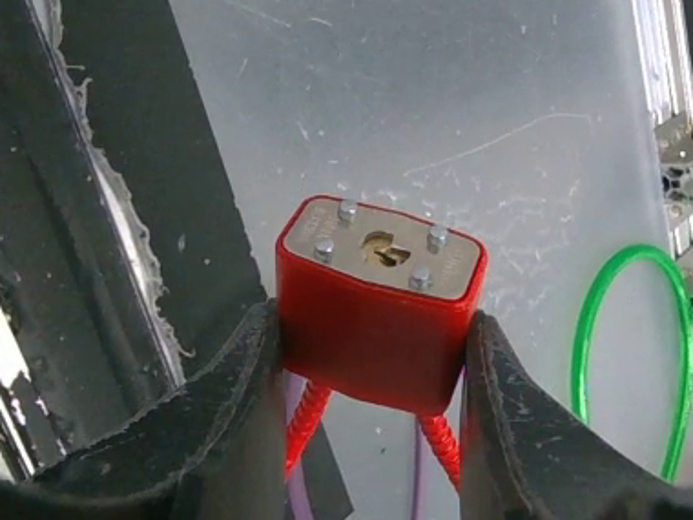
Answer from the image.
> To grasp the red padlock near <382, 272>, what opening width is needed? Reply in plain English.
Around 31mm, I'd say.
